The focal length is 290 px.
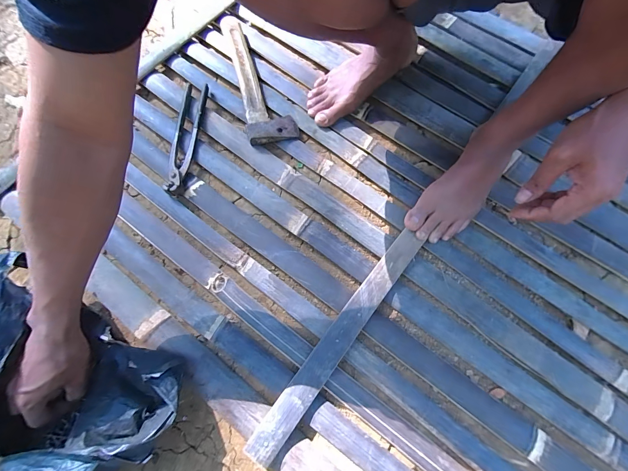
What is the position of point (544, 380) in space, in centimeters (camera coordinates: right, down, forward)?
(32.2, 20.2, 41.2)

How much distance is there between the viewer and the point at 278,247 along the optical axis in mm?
475

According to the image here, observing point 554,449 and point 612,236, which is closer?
point 554,449

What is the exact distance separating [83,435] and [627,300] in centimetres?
78.1

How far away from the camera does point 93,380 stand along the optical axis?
40.2cm

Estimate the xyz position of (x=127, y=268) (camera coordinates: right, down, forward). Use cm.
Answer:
(-29.5, 5.2, 46.6)

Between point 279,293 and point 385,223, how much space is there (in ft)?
0.68

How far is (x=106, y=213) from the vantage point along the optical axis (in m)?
0.31

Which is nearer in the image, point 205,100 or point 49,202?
point 49,202

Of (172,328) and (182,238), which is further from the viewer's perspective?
(182,238)

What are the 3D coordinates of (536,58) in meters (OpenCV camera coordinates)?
(0.418, -0.332, 0.553)

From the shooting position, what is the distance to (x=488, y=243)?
476mm

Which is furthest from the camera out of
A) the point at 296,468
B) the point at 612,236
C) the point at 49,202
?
the point at 612,236

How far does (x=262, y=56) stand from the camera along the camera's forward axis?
59.1 cm

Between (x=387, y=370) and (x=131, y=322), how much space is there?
0.38m

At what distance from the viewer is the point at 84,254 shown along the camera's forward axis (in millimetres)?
310

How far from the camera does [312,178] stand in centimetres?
51.7

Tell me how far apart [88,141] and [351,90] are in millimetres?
408

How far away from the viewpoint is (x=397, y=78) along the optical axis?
1.846 ft

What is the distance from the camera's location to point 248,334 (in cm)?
44.3

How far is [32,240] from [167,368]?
21.1cm

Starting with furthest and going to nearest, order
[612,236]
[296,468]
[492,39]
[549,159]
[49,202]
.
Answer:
[492,39] → [612,236] → [296,468] → [549,159] → [49,202]

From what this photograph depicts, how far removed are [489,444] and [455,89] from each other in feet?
1.90
